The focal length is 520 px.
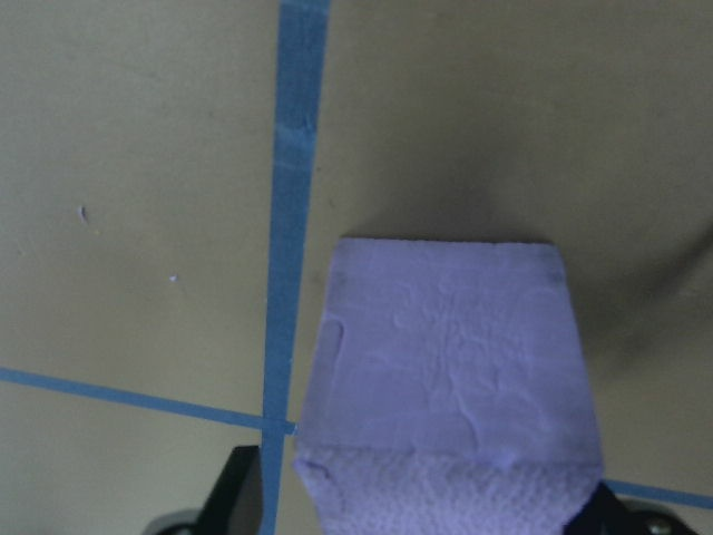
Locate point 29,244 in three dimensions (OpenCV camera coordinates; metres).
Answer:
(-0.103, -0.007, 0.159)

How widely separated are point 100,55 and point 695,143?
0.436 feet

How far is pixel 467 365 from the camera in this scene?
10.7cm

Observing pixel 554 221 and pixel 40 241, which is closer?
pixel 554 221

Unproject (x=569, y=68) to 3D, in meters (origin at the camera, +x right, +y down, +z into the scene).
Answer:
(0.043, -0.040, 0.105)

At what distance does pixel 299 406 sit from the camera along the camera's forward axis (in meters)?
0.20

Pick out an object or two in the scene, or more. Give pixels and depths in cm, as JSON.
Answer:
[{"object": "block", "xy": [446, 380], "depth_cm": 10.4}]

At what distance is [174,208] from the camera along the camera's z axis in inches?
5.60

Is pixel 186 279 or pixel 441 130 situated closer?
pixel 441 130

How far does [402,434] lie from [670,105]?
0.09m

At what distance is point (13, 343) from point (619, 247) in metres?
0.21

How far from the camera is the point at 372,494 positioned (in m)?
0.10

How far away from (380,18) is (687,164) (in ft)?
0.25

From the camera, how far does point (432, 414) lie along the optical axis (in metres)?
0.10

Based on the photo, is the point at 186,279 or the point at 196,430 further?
the point at 196,430

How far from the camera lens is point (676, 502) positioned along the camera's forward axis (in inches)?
8.68

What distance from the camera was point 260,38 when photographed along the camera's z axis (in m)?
0.11

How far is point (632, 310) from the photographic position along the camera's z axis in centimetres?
14.7
